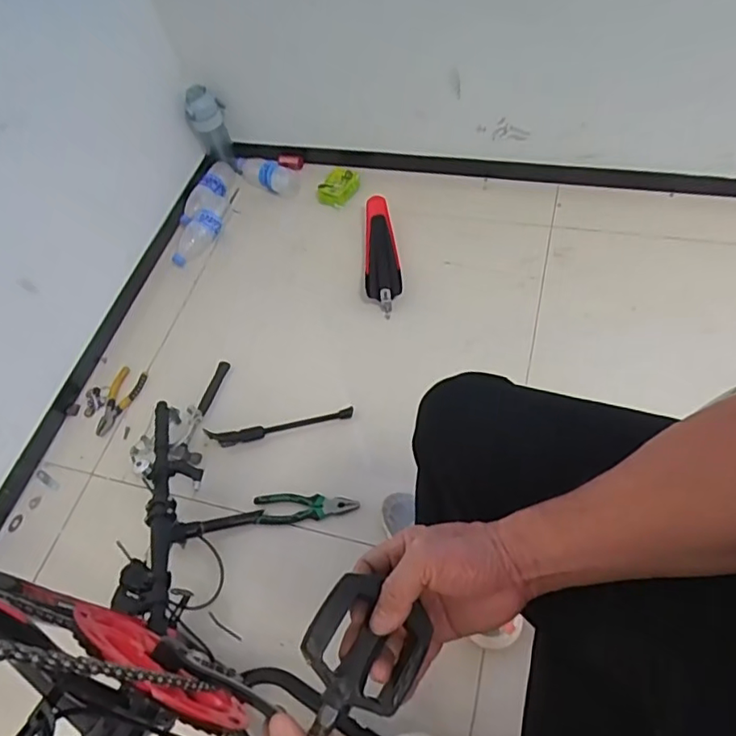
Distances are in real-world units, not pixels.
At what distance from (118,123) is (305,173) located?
0.43 m

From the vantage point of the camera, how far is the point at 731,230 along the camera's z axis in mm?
1197

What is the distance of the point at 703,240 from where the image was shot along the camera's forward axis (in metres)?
1.20

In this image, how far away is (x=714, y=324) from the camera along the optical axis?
114.4cm

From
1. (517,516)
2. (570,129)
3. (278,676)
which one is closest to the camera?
(517,516)

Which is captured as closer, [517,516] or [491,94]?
[517,516]

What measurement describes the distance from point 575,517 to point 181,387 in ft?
3.03

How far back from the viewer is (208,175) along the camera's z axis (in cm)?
137.3

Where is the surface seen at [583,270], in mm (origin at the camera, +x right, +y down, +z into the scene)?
(464, -209, 1221)

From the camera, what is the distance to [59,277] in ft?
3.61

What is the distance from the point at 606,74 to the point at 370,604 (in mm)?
821

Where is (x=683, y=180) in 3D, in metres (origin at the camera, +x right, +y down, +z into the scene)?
(0.665, -0.395, 1.193)

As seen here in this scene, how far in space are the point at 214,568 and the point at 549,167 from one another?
110.0cm

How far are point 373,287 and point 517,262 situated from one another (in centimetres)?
32.3

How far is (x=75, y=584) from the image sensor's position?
3.189ft

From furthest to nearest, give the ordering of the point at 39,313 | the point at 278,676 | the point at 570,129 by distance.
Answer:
the point at 570,129 → the point at 39,313 → the point at 278,676

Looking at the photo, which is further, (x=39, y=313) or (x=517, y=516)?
(x=39, y=313)

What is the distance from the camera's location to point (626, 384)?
115.8 centimetres

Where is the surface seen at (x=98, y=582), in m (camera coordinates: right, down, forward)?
(-0.459, 0.364, 0.965)

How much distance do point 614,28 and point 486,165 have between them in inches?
26.57

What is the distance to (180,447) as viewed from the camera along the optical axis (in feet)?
3.58

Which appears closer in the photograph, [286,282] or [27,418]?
[27,418]

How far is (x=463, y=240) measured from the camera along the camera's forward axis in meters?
1.27
